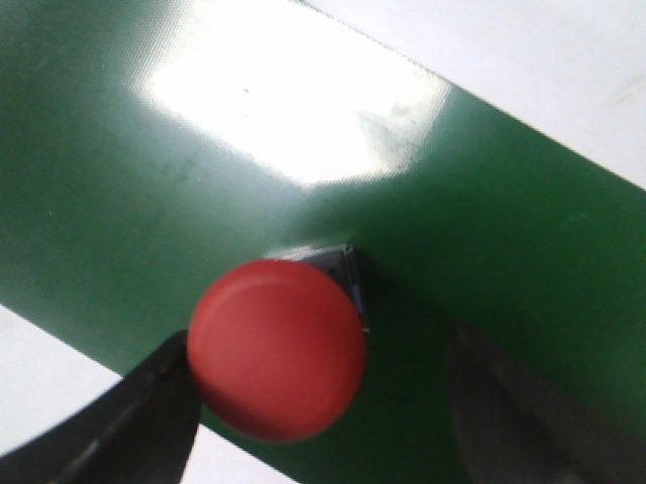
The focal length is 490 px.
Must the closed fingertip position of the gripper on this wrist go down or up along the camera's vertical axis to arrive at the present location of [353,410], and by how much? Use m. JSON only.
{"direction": "down", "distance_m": 0.032}

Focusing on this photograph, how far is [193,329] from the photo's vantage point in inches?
3.97

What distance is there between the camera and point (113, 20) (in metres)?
0.177

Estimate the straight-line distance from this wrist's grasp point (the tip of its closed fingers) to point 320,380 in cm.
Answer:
2.1

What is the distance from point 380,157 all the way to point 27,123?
12.9 centimetres

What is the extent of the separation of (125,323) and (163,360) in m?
0.096

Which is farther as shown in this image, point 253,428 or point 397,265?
point 397,265

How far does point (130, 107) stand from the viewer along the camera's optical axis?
7.01 inches

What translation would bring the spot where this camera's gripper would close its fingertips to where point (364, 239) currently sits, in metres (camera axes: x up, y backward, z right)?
(0.029, -0.055, 0.013)

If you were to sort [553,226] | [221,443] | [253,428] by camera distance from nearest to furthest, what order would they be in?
[253,428] < [553,226] < [221,443]

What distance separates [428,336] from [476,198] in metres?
0.050

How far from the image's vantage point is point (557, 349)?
0.550ft

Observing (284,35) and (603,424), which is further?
(284,35)

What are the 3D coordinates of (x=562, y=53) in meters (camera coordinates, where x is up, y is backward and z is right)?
(0.081, -0.227, 0.107)

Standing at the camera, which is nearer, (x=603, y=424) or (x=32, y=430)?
(x=603, y=424)

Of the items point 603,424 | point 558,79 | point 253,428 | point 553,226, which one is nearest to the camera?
point 603,424

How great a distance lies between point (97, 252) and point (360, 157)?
0.102 metres

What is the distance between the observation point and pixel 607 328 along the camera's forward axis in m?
0.166

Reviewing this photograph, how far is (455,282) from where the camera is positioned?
170 mm

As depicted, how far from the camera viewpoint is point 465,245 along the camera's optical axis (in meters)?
0.169

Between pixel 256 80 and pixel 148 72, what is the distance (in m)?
0.039

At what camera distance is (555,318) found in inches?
6.59

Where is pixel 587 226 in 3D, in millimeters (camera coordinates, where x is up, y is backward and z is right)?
(2, -165, 87)

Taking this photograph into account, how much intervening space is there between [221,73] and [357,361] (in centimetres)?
11.8

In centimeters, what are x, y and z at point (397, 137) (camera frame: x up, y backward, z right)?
(3.2, -17.0, 2.4)

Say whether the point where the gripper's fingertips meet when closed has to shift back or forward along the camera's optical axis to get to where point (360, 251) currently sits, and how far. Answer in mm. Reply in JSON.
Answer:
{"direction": "forward", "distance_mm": 55}

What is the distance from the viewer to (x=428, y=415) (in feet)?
0.566
